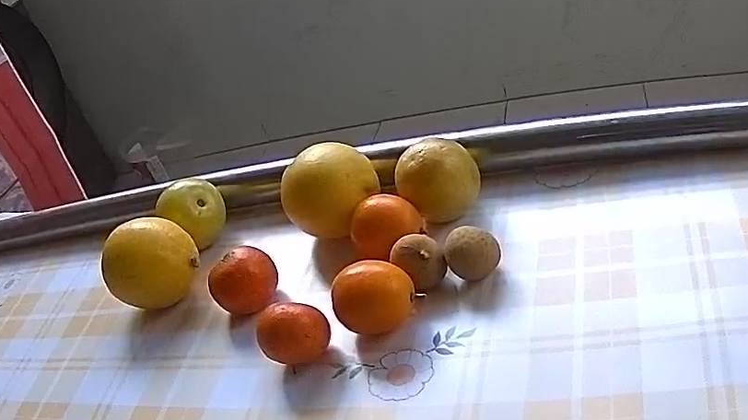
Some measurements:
Input: What width must the gripper clear to close on the round yellow-green fruit at <436, 174> (mm)? Return JSON.
Output: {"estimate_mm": 47}
Input: I want to know how far the lemon at <148, 257> is from the round yellow-green fruit at <436, 174>. [mm] Return JSON.
Output: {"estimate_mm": 173}
